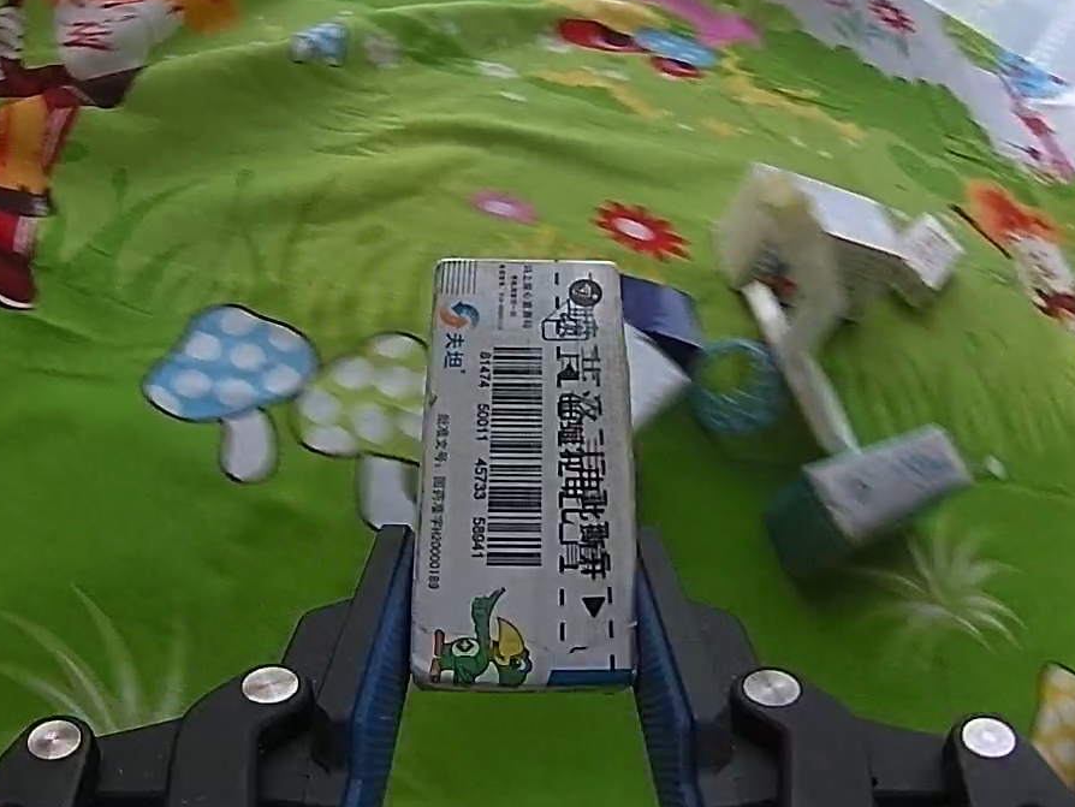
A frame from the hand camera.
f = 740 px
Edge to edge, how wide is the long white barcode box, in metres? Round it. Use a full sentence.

The estimated width of the long white barcode box is 0.03 m.

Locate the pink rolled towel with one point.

I don't see a pink rolled towel.

